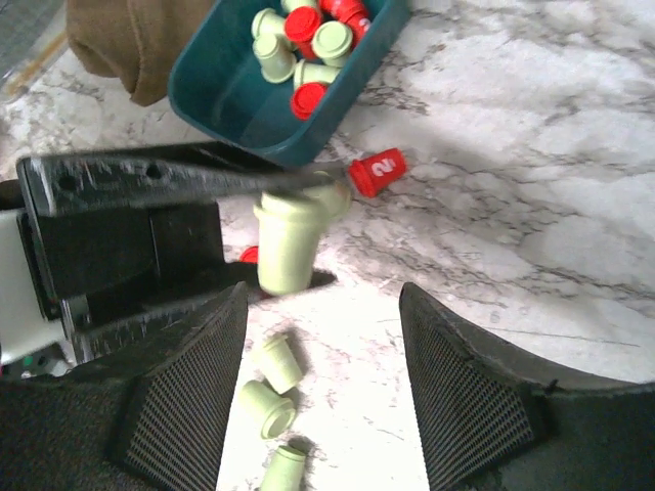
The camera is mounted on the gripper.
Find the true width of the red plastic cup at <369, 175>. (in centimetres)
2.7 centimeters
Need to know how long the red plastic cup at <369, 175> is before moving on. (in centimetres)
4.6 centimeters
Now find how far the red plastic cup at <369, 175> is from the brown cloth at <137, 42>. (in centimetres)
26.9 centimeters
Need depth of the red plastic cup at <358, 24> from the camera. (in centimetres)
36.4 centimeters
